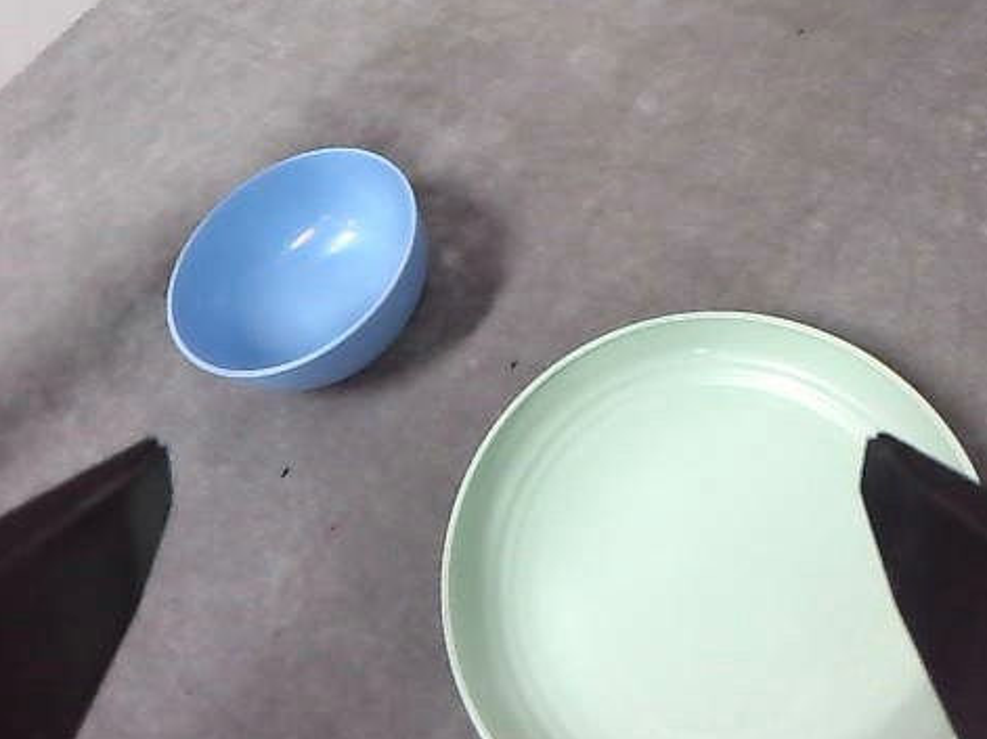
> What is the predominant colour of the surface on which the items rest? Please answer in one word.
Grey
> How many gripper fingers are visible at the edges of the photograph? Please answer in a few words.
Two gripper fingers
> Estimate the distance between the camera and the bowl located at (294, 271). In cm, please. Digits only.
51.9
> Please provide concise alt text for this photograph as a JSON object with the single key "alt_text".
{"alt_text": "A blue bowl and a pale green dish on a grey surface, viewed between dark gripper fingers."}
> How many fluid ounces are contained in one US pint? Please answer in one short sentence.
One US pint contains 16 US fluid ounces.
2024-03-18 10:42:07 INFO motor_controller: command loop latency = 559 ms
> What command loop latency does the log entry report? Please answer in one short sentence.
The log entry reports a command loop latency of 559 ms.
